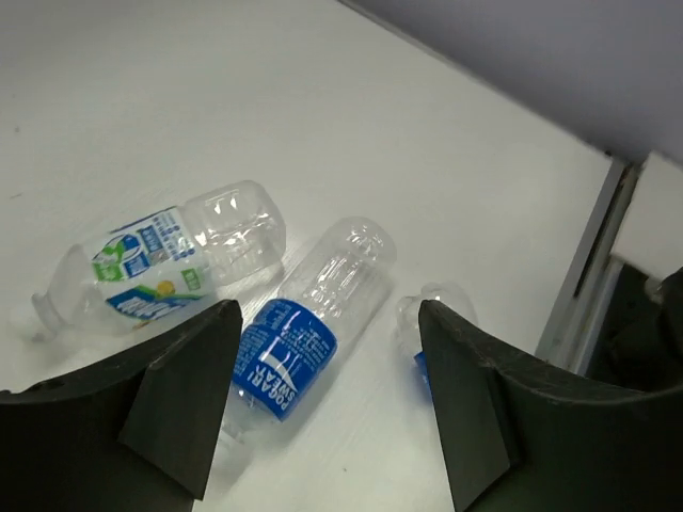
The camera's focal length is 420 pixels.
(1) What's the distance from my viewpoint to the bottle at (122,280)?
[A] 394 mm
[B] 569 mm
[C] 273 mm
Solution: C
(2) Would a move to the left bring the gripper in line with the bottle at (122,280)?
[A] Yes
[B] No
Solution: A
